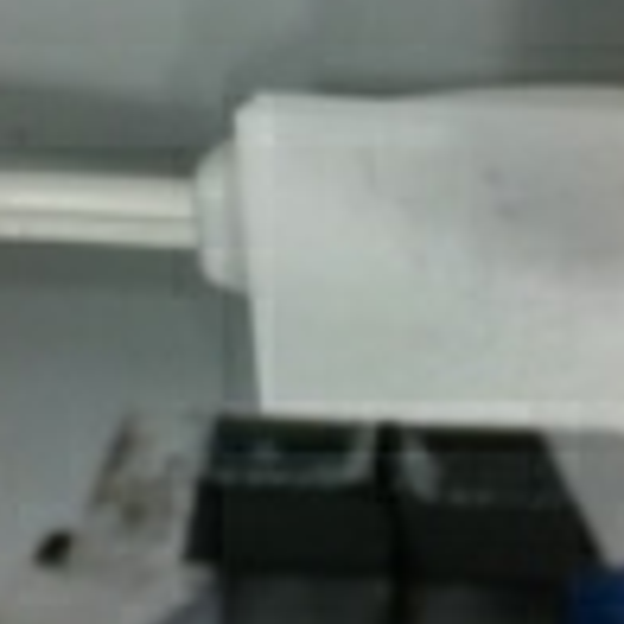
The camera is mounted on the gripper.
proximity winner the surface at (493, 41) vs the surface at (525, 130)	the surface at (525, 130)
distance camera to the surface at (15, 308)	11 cm
the surface at (35, 347) camera range	12 cm
